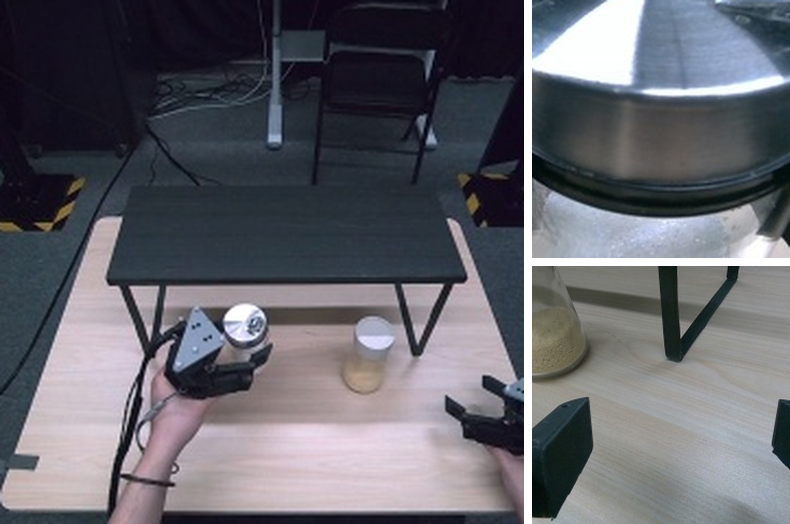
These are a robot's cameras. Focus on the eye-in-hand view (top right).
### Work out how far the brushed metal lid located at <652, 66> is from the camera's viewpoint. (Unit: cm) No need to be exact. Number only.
5

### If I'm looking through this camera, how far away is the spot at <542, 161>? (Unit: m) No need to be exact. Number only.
0.06

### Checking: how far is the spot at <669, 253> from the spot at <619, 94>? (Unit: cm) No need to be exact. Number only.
3

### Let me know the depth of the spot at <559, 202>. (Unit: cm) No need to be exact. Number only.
6

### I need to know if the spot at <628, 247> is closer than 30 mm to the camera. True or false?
False.

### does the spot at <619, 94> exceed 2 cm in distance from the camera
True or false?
True.

